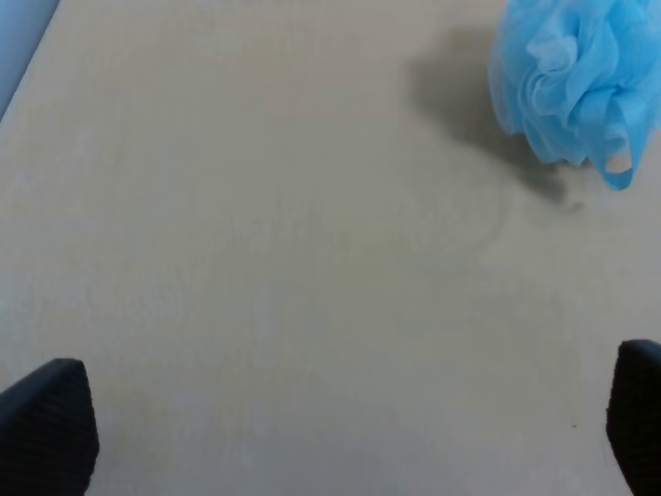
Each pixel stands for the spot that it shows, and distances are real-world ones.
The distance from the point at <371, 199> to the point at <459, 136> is 9.3 cm.
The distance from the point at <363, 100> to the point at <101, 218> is 21.7 cm.
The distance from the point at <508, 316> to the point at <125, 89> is 33.6 cm.
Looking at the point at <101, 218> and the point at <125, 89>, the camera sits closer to the point at <101, 218>.
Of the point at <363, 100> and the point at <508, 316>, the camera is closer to the point at <508, 316>.
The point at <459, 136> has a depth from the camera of 48.4 cm.
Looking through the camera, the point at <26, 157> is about 45.7 cm away.
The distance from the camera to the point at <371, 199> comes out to 44.9 cm.
